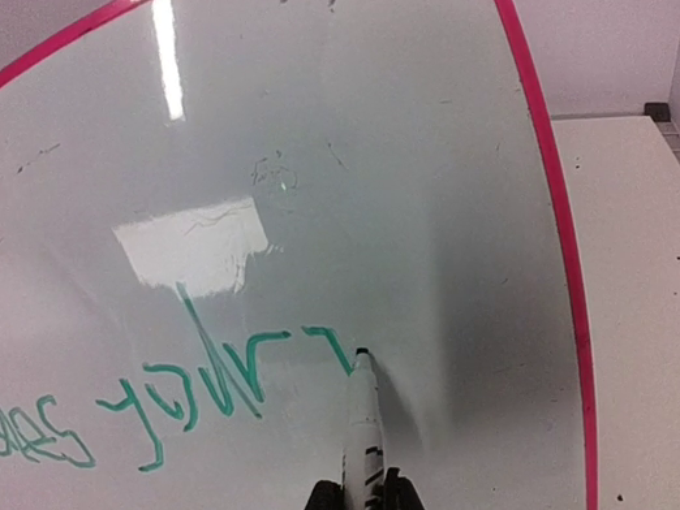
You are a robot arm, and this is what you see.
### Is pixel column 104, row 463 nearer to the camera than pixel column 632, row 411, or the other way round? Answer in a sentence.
That would be pixel column 104, row 463.

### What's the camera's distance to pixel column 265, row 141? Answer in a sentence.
I'd estimate 4.7 inches.

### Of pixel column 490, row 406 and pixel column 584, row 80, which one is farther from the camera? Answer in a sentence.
Pixel column 584, row 80 is the farther one.

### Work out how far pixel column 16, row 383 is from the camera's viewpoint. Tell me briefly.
Looks like 5.4 inches.

